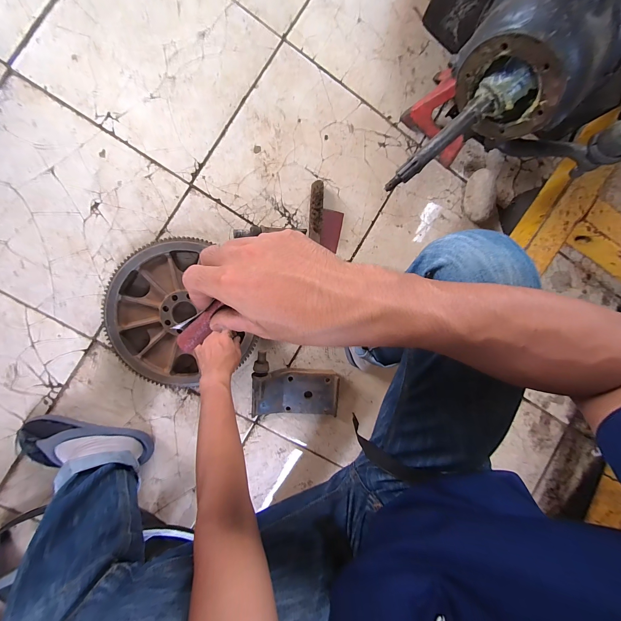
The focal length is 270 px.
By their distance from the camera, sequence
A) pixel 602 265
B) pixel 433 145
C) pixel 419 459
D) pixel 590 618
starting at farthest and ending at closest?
1. pixel 602 265
2. pixel 433 145
3. pixel 419 459
4. pixel 590 618

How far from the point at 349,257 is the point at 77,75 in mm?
690

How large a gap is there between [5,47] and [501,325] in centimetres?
97.2

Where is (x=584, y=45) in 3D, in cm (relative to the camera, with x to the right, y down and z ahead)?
(31.4, -30.4, 31.1)

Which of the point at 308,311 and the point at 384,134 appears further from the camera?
the point at 384,134

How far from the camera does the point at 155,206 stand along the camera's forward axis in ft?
1.97

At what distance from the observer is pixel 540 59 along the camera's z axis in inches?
12.85

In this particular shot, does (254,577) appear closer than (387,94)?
Yes

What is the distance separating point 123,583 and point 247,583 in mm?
129

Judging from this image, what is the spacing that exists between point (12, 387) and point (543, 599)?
0.88 m

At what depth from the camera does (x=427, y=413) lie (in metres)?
0.33

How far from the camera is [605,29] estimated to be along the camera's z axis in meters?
0.31

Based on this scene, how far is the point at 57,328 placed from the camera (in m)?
0.58

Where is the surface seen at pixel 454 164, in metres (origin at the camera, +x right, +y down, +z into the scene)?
(0.380, -0.384, 0.712)

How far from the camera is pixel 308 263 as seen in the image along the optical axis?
6.72 inches

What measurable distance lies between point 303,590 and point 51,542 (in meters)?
0.31

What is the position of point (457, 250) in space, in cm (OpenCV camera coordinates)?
(13.7, -5.6, 25.1)

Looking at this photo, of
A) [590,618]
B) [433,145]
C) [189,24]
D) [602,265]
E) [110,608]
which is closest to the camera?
[590,618]

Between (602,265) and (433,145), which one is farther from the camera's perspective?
(602,265)

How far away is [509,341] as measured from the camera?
17.9 cm

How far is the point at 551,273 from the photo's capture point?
0.77 m

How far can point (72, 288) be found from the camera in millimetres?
589

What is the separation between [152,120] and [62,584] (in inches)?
30.19
